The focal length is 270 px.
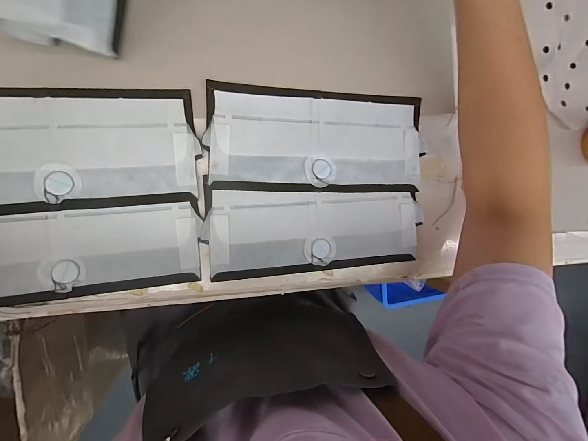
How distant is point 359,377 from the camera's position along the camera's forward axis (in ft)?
0.777

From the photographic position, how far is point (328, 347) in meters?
0.280

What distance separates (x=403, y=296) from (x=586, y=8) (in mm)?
820

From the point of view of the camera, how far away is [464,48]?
0.797 feet

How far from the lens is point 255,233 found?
278mm

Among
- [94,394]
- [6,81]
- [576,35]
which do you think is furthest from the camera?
[94,394]

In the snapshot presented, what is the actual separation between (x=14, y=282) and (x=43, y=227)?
0.053 m

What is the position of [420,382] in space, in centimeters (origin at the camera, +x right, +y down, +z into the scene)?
(10.9, 14.0, 22.8)

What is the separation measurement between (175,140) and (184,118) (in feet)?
0.081

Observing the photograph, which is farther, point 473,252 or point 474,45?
point 473,252

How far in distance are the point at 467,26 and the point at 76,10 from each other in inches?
12.18

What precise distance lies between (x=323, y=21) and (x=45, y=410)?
57.1 cm

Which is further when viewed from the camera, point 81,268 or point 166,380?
point 166,380

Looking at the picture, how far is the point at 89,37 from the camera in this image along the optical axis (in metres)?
0.209

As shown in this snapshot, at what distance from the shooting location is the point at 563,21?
360 millimetres

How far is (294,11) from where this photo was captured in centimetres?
27.4

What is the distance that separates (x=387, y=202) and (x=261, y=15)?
9.27 inches

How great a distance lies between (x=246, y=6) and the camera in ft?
0.865

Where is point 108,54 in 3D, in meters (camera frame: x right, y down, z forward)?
(-0.157, -0.141, 0.225)

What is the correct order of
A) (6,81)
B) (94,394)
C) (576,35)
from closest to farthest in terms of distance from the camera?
(6,81) < (576,35) < (94,394)

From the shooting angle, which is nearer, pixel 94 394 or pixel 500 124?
pixel 500 124

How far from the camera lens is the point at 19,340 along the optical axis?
0.298 metres

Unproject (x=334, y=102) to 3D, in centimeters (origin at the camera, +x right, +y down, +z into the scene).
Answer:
(4.5, -12.9, 29.2)
